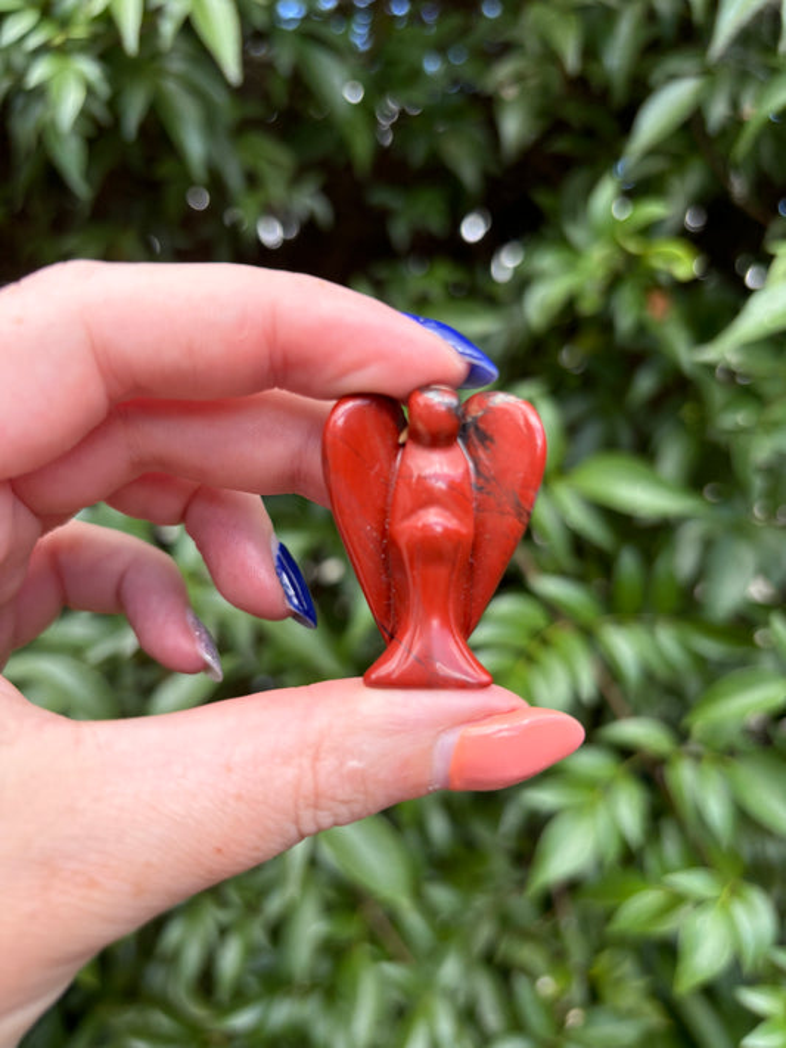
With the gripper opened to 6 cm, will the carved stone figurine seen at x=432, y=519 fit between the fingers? Yep
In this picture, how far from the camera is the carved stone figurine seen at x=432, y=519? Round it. 16 cm
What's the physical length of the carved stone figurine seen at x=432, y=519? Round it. 4 cm
